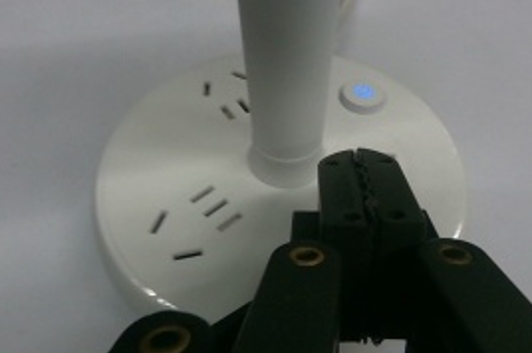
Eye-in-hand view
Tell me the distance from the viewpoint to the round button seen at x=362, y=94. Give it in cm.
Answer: 16 centimeters
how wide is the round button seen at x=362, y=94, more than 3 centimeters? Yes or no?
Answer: no
